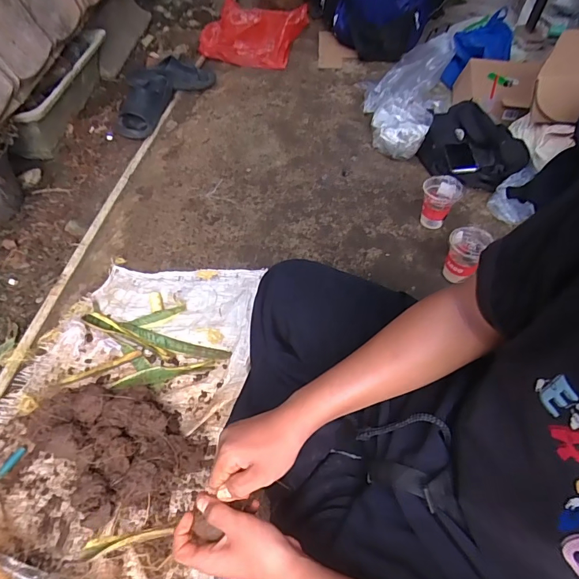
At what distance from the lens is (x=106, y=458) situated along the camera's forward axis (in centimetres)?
67.7

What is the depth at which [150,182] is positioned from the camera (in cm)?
121.1

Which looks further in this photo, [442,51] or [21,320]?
[442,51]

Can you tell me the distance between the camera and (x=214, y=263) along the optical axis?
100.6 centimetres

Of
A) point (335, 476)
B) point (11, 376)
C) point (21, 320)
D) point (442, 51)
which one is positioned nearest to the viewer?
point (335, 476)

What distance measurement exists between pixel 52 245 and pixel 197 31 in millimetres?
1352

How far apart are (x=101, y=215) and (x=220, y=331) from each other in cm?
51.6

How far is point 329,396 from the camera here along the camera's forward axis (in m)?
0.46

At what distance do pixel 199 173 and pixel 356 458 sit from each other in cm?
95.7

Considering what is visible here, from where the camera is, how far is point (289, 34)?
2188 mm

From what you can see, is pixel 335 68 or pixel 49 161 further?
pixel 335 68

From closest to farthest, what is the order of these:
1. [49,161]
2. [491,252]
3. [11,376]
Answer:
[491,252] → [11,376] → [49,161]

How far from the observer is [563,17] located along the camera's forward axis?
2.06 m

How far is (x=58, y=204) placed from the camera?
1.12 metres

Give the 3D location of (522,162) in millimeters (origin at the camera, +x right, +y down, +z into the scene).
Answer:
(676, -368, 1188)

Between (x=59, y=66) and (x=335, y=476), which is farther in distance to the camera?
(x=59, y=66)

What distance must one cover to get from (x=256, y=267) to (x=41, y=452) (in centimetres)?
55.9

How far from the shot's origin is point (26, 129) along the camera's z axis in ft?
3.59

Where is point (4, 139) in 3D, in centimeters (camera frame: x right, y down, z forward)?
(-67.6, -35.6, 96.9)

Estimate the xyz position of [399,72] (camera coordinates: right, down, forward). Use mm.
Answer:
(398, -783, 1473)

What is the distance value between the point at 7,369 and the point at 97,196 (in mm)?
550

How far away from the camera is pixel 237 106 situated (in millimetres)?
1512

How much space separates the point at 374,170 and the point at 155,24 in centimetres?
123.8
